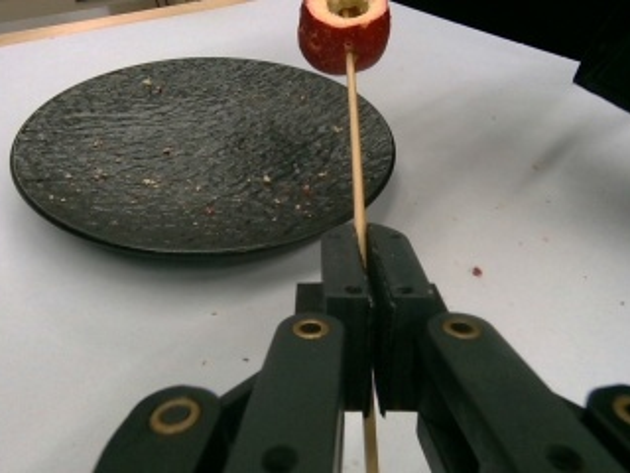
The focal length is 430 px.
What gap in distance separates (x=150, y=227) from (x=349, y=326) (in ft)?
0.46

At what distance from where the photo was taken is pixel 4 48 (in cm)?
35.9

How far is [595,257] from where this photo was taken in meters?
0.23

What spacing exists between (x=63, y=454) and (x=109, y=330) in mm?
47

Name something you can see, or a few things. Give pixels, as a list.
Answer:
- skewer [355,148]

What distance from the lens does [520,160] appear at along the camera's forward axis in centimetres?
29.3

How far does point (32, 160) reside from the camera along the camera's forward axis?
21.1cm

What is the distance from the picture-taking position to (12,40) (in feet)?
1.25

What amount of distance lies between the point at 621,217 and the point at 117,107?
31.6cm

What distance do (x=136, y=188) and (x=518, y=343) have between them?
0.20 m

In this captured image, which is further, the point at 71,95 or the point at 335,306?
the point at 71,95

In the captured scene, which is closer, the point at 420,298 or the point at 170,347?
the point at 420,298

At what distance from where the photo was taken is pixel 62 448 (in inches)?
5.45

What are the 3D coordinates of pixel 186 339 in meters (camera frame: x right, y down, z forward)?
(-0.052, 0.041, 0.171)

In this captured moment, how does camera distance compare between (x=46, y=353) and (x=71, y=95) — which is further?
(x=71, y=95)

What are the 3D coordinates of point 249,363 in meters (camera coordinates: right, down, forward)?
(-0.026, 0.049, 0.166)

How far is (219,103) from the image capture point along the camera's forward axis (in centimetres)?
29.2

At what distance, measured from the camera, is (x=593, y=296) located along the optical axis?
0.20 metres
